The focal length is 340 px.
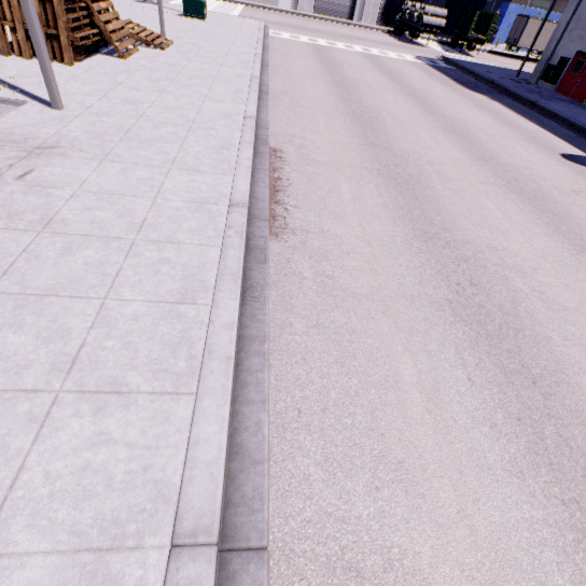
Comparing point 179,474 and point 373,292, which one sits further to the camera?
point 373,292

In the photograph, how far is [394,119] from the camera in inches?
516

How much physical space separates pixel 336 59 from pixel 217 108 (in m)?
15.1

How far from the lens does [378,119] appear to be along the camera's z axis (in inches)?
503

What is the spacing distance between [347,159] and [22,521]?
9254 mm

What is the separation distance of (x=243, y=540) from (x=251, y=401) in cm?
123

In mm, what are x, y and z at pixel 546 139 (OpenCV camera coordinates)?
(10686, -6458, 14225)

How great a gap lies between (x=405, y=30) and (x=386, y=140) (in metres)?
39.4

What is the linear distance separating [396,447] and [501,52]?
56.2m

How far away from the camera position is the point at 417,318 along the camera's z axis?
5.08 m

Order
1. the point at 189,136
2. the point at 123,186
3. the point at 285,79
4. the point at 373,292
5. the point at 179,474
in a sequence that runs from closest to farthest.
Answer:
the point at 179,474, the point at 373,292, the point at 123,186, the point at 189,136, the point at 285,79

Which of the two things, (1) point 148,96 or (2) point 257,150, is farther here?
(1) point 148,96

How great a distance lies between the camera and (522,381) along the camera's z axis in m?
4.45

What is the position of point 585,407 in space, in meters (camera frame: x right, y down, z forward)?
(3.72, 1.46, 4.28)

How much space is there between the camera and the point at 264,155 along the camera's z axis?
28.1ft

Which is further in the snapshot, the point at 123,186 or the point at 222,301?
the point at 123,186

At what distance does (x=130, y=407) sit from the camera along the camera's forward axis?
3.27m

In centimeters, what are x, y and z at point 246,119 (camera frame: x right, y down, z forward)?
(-130, -488, 972)

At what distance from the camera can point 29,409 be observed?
3.14 meters

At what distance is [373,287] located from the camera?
548cm

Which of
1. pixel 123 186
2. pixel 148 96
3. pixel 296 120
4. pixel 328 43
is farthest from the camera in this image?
pixel 328 43

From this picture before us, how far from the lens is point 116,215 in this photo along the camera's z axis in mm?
5497

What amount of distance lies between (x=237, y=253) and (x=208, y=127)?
536cm
